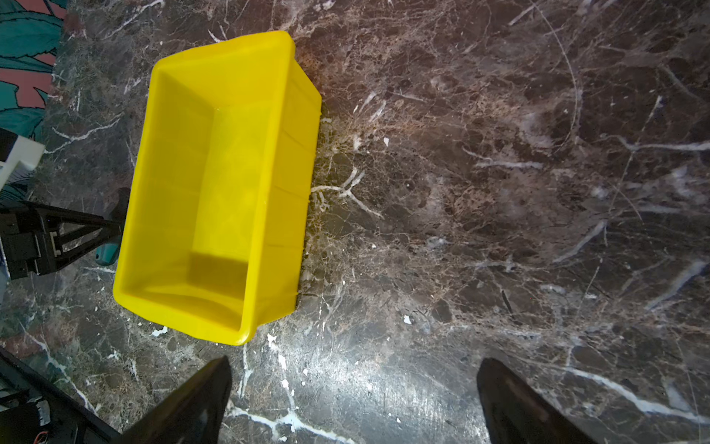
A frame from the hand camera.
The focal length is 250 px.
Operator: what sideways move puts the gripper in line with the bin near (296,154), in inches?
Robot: Left: 2.0 inches
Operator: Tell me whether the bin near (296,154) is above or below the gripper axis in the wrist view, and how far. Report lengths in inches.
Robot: Up: 1.6 inches
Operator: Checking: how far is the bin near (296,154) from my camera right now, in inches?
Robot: Around 8.9 inches
